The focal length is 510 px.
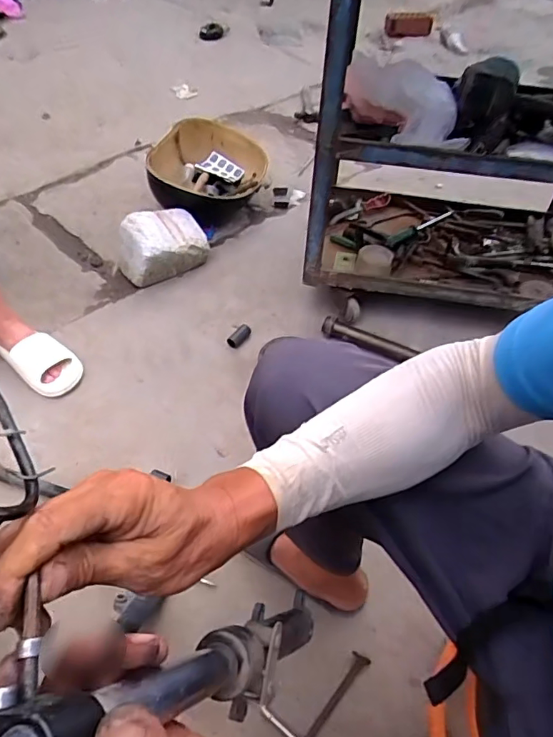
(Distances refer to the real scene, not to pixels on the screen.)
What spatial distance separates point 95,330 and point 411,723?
0.99 meters

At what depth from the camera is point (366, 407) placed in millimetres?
386

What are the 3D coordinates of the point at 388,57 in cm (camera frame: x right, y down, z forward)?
(52.7, -146.7, 238.4)

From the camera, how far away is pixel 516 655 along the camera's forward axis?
0.44 meters

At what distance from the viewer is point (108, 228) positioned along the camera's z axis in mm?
1502

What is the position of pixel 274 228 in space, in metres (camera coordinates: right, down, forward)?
(-0.005, -0.422, 1.527)

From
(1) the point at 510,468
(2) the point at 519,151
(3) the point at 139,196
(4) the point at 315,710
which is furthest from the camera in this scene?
(3) the point at 139,196

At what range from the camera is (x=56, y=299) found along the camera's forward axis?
1.32m

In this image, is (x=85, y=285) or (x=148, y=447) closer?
(x=148, y=447)

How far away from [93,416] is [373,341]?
626mm

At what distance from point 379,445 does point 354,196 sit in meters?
1.10

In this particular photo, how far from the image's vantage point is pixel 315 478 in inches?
13.93

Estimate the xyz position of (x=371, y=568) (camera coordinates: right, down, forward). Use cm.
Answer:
(15.3, 32.5, 81.9)

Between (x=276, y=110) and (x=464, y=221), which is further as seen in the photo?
(x=276, y=110)

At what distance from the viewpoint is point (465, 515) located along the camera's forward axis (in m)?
0.47

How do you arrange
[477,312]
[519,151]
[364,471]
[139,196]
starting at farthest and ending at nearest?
1. [139,196]
2. [477,312]
3. [519,151]
4. [364,471]

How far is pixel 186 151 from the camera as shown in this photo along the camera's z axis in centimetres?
158.4

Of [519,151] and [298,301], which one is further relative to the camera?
[298,301]

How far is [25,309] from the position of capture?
1284 millimetres

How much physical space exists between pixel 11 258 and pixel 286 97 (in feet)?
4.31

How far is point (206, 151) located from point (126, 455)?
3.523ft

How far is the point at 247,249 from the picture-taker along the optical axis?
1448mm

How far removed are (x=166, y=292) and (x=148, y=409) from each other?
36.9cm
